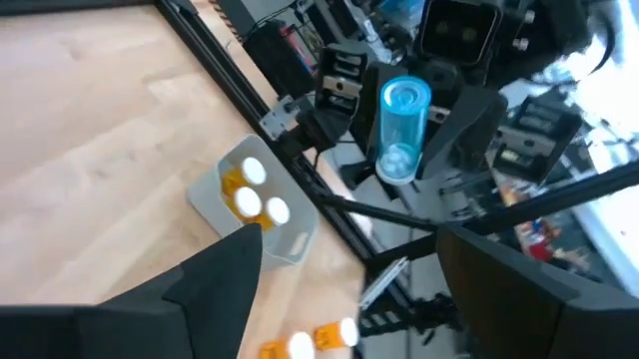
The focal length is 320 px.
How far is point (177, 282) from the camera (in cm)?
6.6
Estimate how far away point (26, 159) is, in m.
0.328
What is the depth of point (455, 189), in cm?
526.5
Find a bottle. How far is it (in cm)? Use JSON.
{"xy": [274, 217], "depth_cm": 50.3}
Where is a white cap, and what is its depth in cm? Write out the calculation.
Pixel: (247, 199)
Edge pixels: (240, 188), (254, 215)
Size in the image = √((254 − 240)² + (215 − 188)²) = 30 px
Physical size ≈ 4.5 cm
Distance = focal length × physical size ÷ size in the image = 320 × 4.5 ÷ 30 = 48.0 cm
